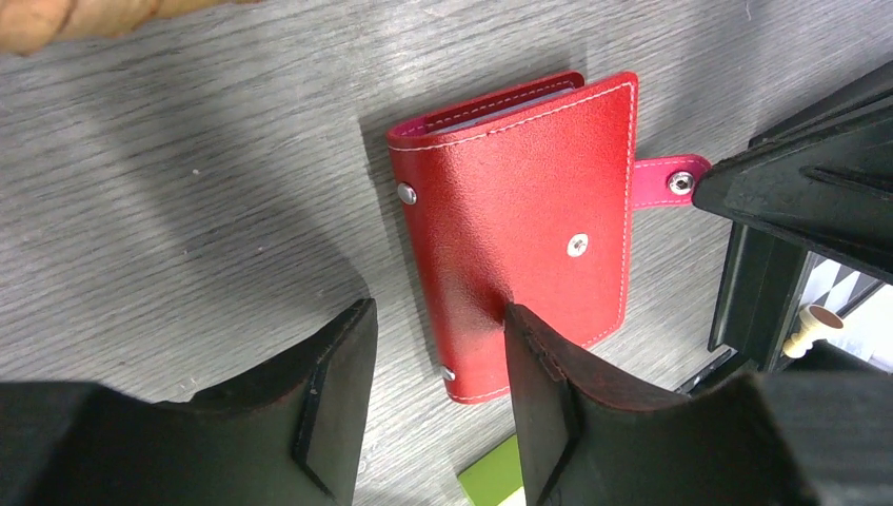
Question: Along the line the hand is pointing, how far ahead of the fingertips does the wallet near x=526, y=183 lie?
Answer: ~2.0 centimetres.

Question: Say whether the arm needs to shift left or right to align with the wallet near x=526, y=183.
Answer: Right.

